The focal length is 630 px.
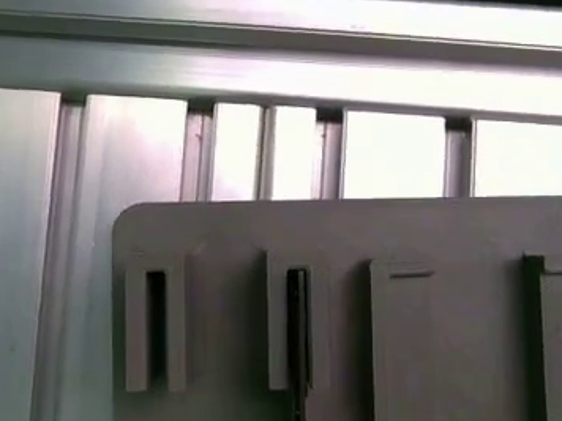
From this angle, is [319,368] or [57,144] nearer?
[319,368]

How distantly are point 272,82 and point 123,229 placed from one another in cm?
6.3

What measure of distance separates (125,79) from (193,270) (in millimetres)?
63

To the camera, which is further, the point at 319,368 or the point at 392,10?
the point at 392,10

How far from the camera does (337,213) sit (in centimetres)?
18.4

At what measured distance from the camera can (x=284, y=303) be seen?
0.551 feet

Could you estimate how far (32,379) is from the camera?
18.1cm

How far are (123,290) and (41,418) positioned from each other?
4.5 centimetres

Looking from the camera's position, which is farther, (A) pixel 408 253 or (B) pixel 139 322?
(A) pixel 408 253

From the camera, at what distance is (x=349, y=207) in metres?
0.184

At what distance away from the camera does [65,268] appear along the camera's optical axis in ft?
0.603

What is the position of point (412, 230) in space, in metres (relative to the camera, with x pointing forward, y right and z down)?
(0.185, 0.038, 0.006)

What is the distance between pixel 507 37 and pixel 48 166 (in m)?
0.146

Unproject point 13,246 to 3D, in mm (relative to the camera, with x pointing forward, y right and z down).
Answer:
(183, -80, 11)

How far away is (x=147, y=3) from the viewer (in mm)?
190

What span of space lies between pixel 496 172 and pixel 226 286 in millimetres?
89

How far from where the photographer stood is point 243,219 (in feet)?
0.598

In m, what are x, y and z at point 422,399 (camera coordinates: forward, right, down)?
(0.174, 0.039, 0.052)

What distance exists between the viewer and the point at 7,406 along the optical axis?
0.180 meters

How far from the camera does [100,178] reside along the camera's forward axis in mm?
186

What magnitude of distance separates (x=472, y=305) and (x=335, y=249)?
0.043 meters
